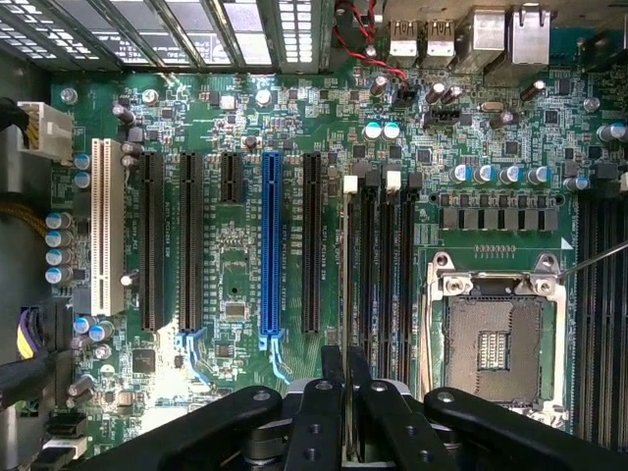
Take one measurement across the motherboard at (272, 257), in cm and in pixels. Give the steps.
Actual span ≈ 26.6 cm
Opposite edges: (64, 265), (576, 246)
Apparent span = sqrt((576 - 64)^2 + (265 - 246)^2) = 512 px
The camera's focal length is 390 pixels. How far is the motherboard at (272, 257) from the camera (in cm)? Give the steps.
Distance from the camera = focal length * actual span / apparent span = 390 * 26.6 / 512 = 20.3 cm
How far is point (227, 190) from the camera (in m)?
0.190
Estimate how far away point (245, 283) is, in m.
0.200
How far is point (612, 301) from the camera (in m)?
0.200
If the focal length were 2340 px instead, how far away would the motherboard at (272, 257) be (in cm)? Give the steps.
Distance from the camera = focal length * actual span / apparent span = 2340 * 26.6 / 512 = 121.6 cm
